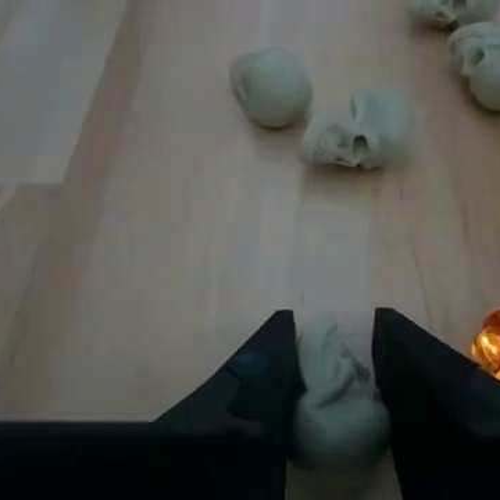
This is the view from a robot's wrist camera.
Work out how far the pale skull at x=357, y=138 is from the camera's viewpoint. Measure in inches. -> 4.9 in
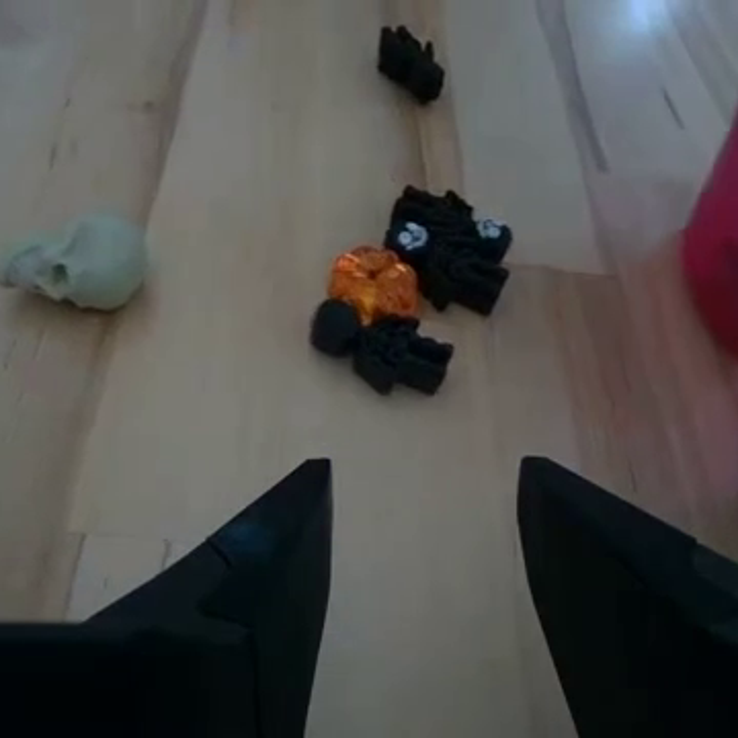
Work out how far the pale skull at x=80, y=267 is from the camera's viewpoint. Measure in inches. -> 5.9 in
